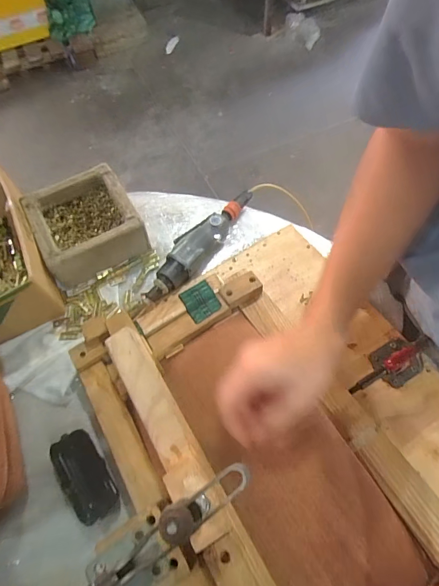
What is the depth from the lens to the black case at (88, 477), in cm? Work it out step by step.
Edges: (62, 435), (104, 518)
Physical size across the view ≈ 11.9 cm
Size in pixels = √((104 − 62)² + (518 − 435)²) = 93 px
Focal length ≈ 350 px
Distance from the camera = focal length × physical size ÷ size in pixels = 350 × 11.9 ÷ 93 = 44.8 cm
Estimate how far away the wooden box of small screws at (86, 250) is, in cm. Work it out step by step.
Edges: (38, 247), (132, 203)
Physical size across the view ≈ 18.0 cm
Size in pixels = √((132 − 38)² + (247 − 203)²) = 104 px
Distance from the camera = focal length × physical size ÷ size in pixels = 350 × 18.0 ÷ 104 = 60.6 cm
